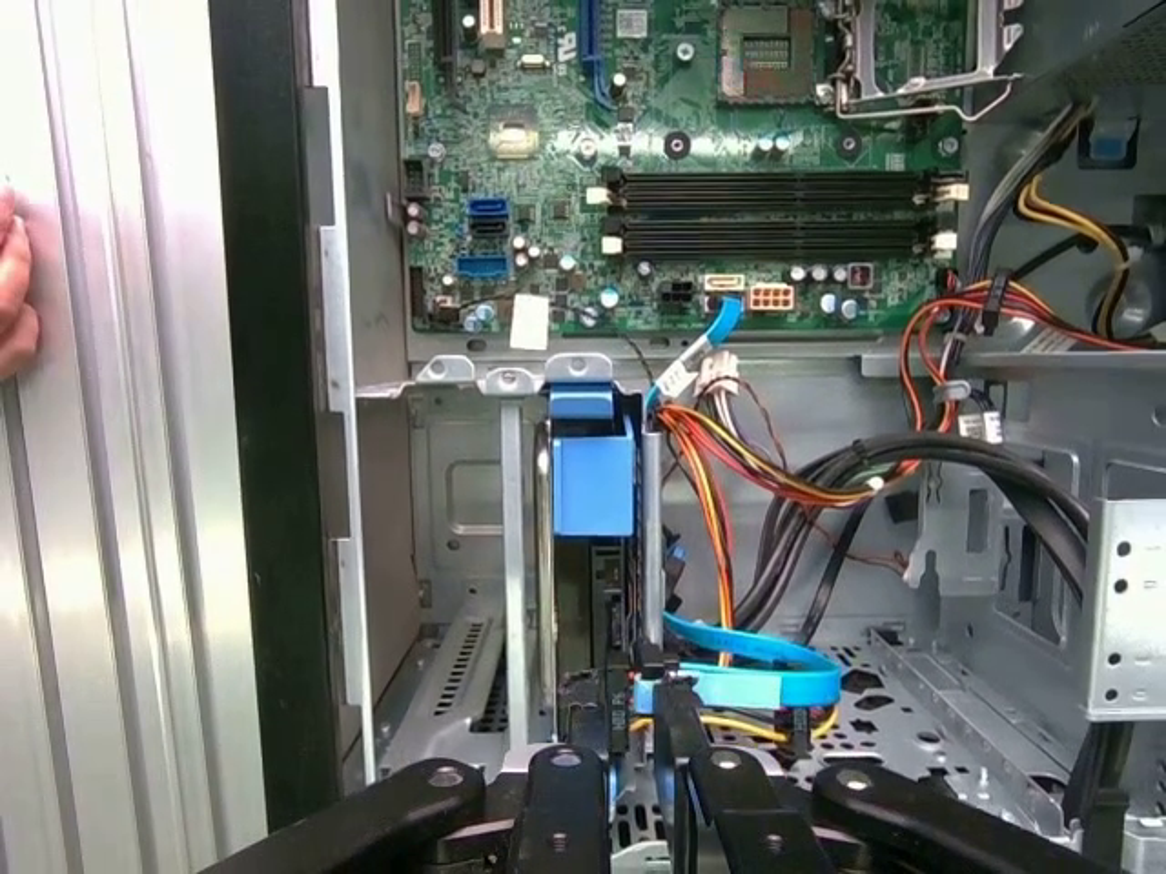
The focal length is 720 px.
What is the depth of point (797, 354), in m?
0.346
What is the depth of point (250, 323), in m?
0.173
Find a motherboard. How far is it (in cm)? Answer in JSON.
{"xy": [629, 162], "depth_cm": 32.6}
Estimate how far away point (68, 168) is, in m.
0.341
